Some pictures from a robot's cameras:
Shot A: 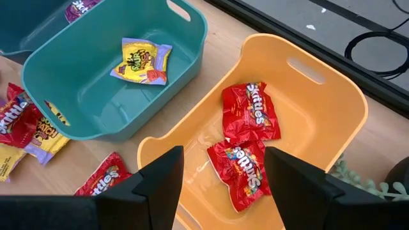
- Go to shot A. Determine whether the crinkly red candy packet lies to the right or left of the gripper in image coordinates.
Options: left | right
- left
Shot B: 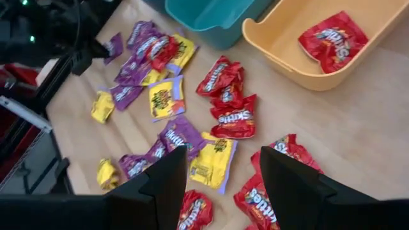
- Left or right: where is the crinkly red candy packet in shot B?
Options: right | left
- right
